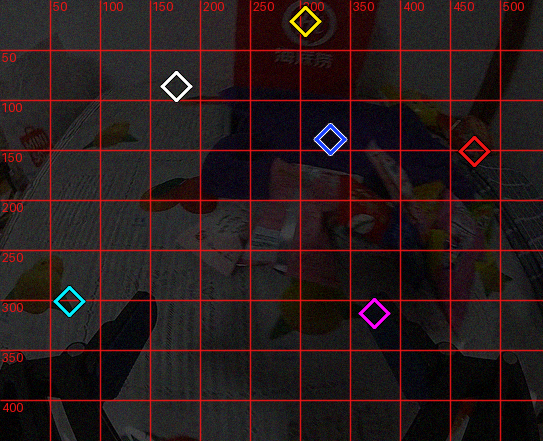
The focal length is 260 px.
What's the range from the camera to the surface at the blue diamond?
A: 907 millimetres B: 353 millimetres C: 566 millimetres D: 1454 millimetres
B: 353 millimetres

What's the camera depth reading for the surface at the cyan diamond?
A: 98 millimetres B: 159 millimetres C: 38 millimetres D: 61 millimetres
B: 159 millimetres

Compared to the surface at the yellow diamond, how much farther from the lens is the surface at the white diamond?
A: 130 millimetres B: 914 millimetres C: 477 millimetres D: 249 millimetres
A: 130 millimetres

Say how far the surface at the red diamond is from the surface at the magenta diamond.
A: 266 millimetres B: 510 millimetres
B: 510 millimetres

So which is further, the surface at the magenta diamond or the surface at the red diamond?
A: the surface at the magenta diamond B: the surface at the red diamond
B: the surface at the red diamond

